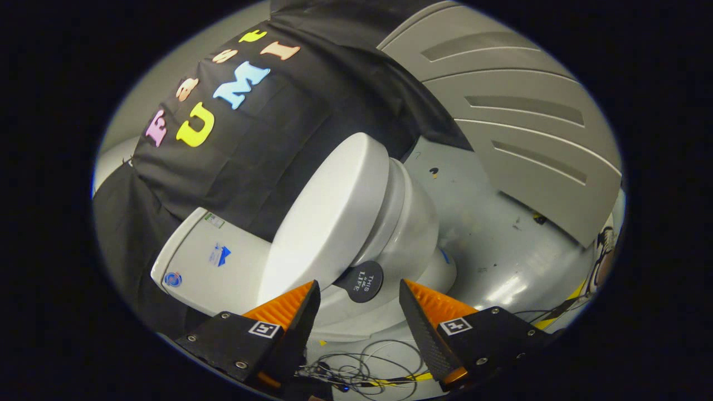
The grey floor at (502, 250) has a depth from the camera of 0.346 meters.
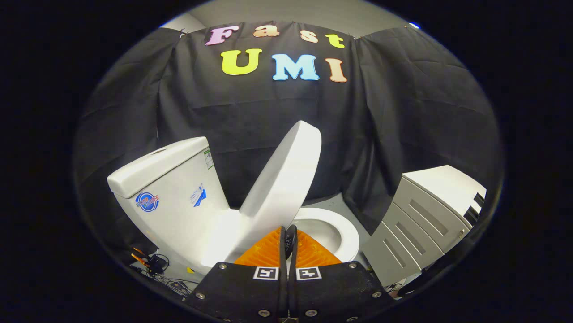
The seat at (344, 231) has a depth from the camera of 0.383 meters.
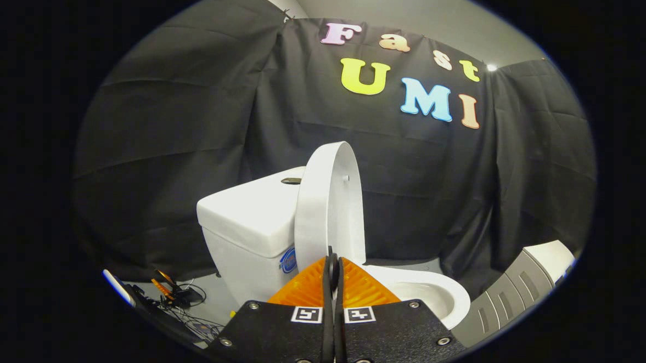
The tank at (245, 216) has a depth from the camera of 0.157 meters.
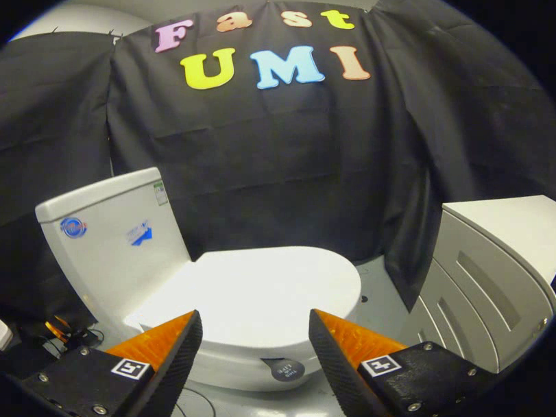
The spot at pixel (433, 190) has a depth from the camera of 0.817 meters.
